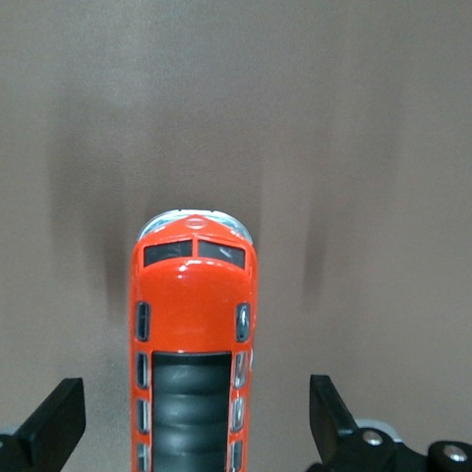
### Gripper needs to face the bus @ (192,345). What's the shift across and up/down?
Left 0.0 centimeters and up 2.9 centimeters

